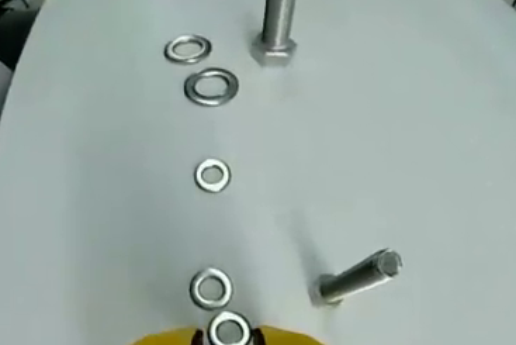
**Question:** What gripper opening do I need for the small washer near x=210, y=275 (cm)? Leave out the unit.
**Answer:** 2.0

